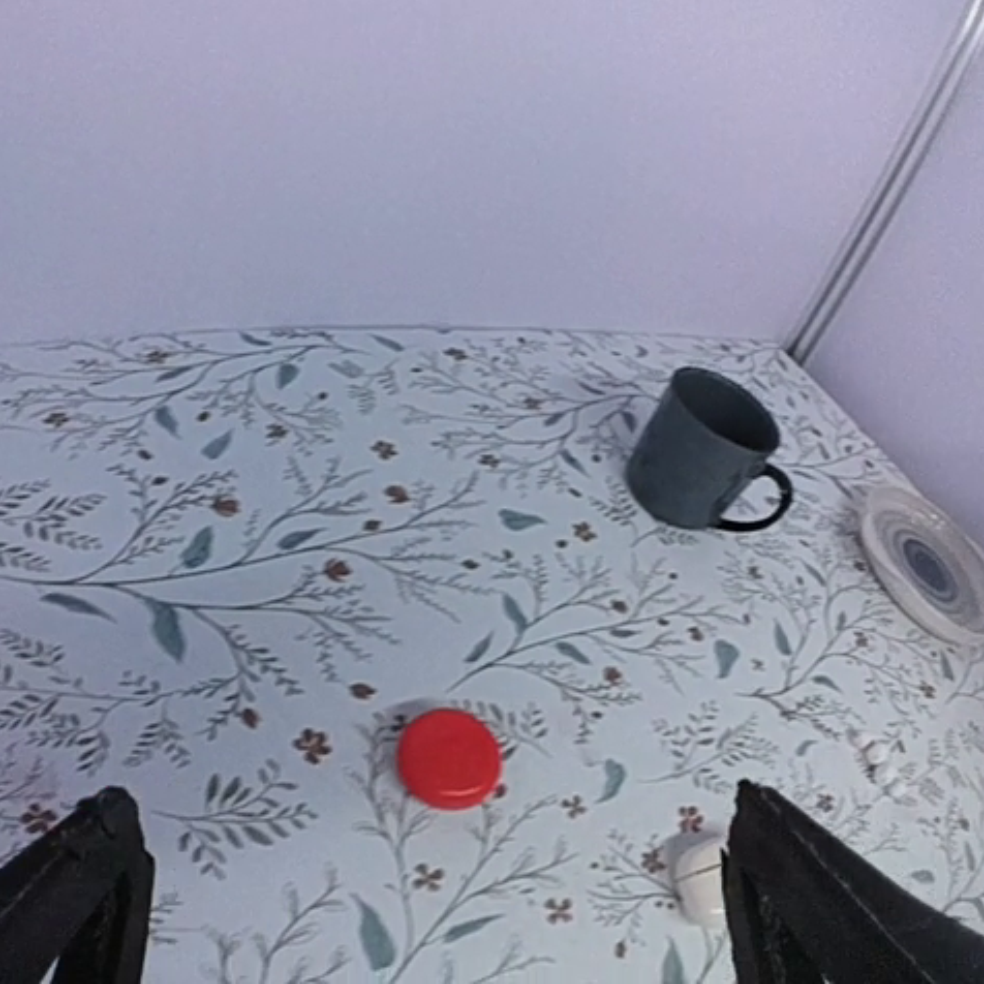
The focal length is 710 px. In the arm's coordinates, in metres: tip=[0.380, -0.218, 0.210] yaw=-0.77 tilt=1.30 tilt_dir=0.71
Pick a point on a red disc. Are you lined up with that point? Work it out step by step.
Red disc: at (447, 747)
Where the gripper would land if lowered straight down: (284, 980)
Error right in the image: about 0.060 m
Error up in the image: about 0.109 m
Image right, in the arm's axes = (cos(yaw), sin(yaw)) = (cos(-0.77), sin(-0.77)) = (0.718, -0.696)
Image up, in the arm's axes = (-sin(yaw), cos(yaw)) = (0.696, 0.718)
Move = error right * image right + error up * image up = 0.060 * (0.718, -0.696) + 0.109 * (0.696, 0.718) = (0.119, 0.037) m
New position = tip + move = (0.380, -0.218) + (0.119, 0.037) = (0.499, -0.181) m
Distance to move = sqrt(0.119^2 + 0.037^2) = 0.125 m
Lined up (within 0.02 m)? 0.125 >= 0.02, so no
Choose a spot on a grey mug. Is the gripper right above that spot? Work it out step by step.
Grey mug: at (703, 447)
Where the gripper would land if lowered straight down: (284, 980)
Error right in the image: about 0.220 m
Error up in the image: about 0.305 m
Image right, in the arm's axes = (cos(yaw), sin(yaw)) = (cos(-0.77), sin(-0.77)) = (0.718, -0.696)
Image up, in the arm's axes = (-sin(yaw), cos(yaw)) = (0.696, 0.718)
Move = error right * image right + error up * image up = 0.220 * (0.718, -0.696) + 0.305 * (0.696, 0.718) = (0.370, 0.066) m
New position = tip + move = (0.380, -0.218) + (0.370, 0.066) = (0.750, -0.152) m
Distance to move = sqrt(0.370^2 + 0.066^2) = 0.376 m
Lined up (within 0.02 m)? 0.376 >= 0.02, so no
